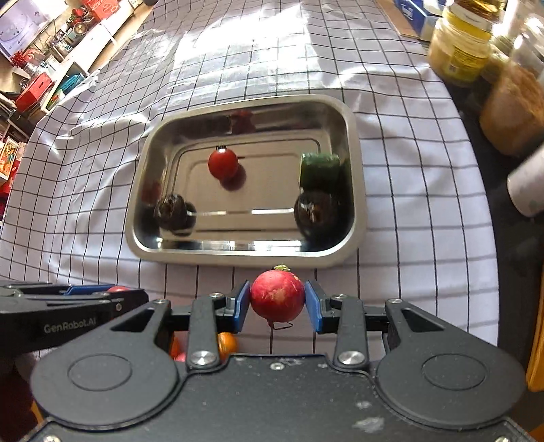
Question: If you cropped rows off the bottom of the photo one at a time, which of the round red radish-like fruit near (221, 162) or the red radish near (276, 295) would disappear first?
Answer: the red radish

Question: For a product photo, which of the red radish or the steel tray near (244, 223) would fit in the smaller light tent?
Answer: the red radish

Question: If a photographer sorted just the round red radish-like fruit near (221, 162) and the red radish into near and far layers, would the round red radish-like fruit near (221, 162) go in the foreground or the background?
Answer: the background

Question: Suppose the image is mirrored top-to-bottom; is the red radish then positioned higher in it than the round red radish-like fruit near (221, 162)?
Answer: yes

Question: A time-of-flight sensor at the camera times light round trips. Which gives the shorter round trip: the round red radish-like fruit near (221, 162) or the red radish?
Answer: the red radish

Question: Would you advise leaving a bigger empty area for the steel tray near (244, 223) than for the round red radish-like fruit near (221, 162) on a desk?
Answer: yes

